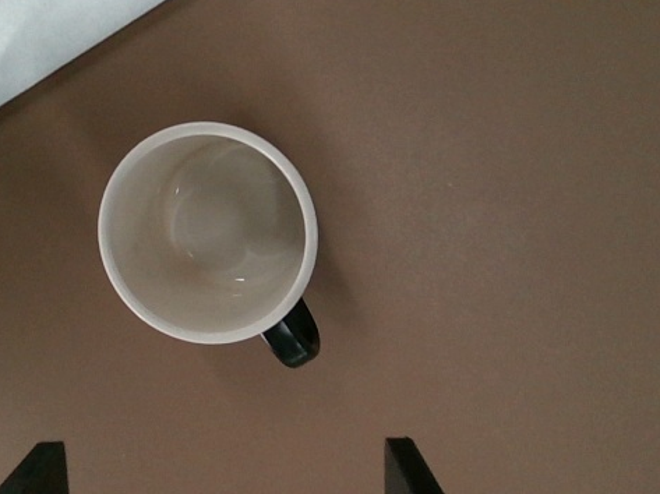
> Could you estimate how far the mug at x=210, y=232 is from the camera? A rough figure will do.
0.32 m
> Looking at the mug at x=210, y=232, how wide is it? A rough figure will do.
0.10 m
